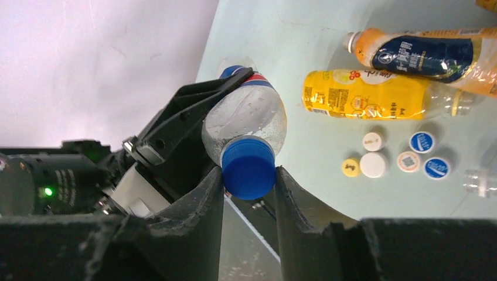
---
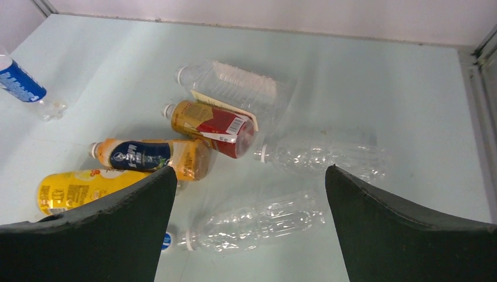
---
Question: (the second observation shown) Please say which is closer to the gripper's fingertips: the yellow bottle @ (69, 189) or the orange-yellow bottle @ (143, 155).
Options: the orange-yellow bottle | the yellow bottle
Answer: the orange-yellow bottle

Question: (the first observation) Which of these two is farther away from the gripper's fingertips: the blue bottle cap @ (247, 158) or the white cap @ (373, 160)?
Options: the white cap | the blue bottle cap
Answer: the white cap

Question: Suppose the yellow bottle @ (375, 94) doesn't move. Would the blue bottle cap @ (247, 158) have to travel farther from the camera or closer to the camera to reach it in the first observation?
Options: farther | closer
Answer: farther

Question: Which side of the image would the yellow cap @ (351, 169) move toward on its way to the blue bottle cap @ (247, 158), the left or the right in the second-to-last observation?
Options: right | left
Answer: left

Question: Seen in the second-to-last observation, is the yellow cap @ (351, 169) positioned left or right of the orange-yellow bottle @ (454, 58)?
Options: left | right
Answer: left

